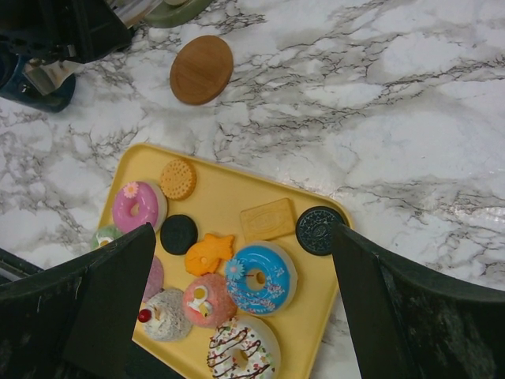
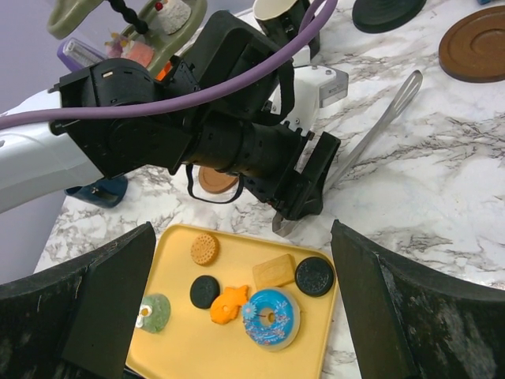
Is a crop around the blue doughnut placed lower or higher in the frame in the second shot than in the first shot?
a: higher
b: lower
b
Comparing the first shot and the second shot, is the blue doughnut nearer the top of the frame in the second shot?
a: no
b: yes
a
